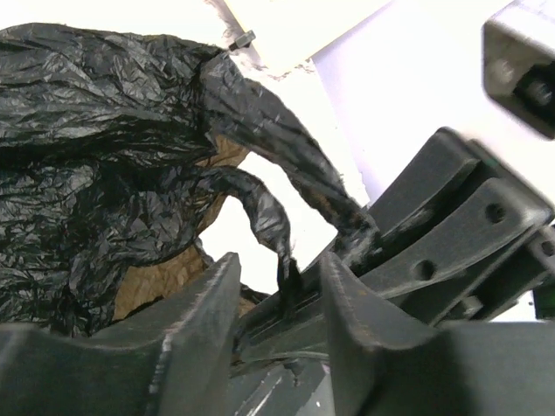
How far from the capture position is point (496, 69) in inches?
5.61

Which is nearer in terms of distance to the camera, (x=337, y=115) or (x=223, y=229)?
(x=223, y=229)

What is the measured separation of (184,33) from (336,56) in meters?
0.331

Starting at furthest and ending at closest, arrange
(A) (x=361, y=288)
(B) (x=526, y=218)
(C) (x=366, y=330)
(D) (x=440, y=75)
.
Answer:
(D) (x=440, y=75) → (B) (x=526, y=218) → (A) (x=361, y=288) → (C) (x=366, y=330)

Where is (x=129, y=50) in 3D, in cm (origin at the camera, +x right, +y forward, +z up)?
(-6.6, 17.2, 7.0)

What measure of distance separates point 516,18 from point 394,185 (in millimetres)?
74

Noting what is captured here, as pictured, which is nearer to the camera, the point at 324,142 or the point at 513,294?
the point at 513,294

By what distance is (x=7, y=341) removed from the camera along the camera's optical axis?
3.4 cm

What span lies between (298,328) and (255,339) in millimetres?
19

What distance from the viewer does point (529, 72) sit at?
129 millimetres

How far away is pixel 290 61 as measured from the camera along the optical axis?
0.552 metres

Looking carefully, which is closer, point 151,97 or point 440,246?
point 440,246

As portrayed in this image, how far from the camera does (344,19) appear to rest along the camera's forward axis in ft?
1.774

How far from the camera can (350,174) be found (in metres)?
0.740

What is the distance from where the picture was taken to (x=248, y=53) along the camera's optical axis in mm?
582

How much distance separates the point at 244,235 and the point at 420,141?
0.399 m

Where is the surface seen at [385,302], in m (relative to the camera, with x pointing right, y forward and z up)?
(0.027, 0.092, -0.023)

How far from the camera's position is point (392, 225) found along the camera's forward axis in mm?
158

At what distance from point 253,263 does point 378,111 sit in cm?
40.4

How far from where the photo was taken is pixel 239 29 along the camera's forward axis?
0.576m

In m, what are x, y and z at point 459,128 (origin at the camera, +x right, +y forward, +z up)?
(0.080, 0.163, 0.035)

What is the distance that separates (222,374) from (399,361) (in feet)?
0.249

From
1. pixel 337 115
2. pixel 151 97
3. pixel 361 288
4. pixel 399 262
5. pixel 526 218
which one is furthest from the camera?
pixel 337 115
